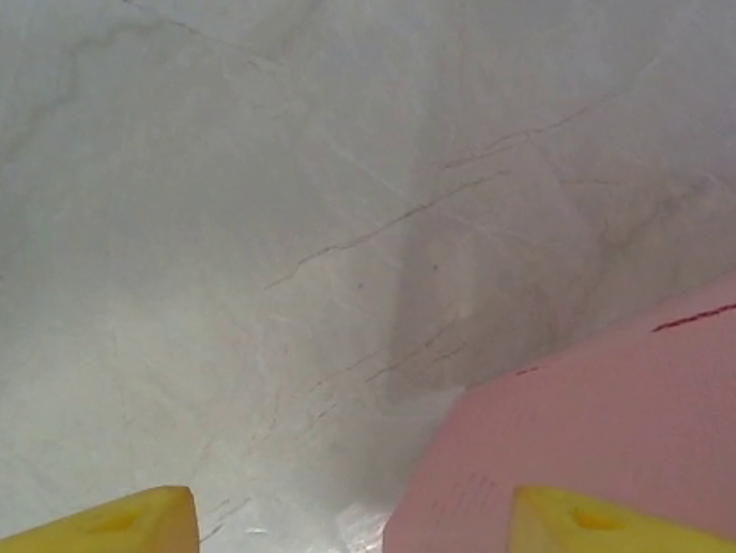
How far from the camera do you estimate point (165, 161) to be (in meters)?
0.14

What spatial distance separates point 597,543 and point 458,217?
10.9cm

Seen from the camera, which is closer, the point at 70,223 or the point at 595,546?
the point at 595,546

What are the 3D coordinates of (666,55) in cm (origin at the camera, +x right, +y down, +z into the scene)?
(9.3, -6.9, 21.4)

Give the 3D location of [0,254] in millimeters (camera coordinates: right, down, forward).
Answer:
(-66, -4, 121)

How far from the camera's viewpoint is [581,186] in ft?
0.64

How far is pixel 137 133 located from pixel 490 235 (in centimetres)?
9.2

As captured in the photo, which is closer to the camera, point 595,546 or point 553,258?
point 595,546

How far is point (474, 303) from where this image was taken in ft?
0.58

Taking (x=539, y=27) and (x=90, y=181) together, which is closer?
(x=90, y=181)

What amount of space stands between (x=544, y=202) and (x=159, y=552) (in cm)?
14.3

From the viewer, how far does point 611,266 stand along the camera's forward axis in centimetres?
20.3

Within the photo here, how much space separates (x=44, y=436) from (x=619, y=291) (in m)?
0.16

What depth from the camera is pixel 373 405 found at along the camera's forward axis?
0.16 m

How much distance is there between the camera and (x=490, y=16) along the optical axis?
177 millimetres

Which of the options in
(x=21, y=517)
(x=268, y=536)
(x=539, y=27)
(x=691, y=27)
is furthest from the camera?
(x=691, y=27)

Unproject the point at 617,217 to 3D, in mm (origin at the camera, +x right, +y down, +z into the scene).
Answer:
(74, -17, 204)

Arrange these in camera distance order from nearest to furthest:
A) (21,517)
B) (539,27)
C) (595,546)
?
(595,546) < (21,517) < (539,27)

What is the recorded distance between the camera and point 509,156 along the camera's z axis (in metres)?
0.18

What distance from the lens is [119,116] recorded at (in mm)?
131

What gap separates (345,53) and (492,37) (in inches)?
1.76

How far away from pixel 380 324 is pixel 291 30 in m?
0.07

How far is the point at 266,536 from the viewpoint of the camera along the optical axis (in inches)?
5.89
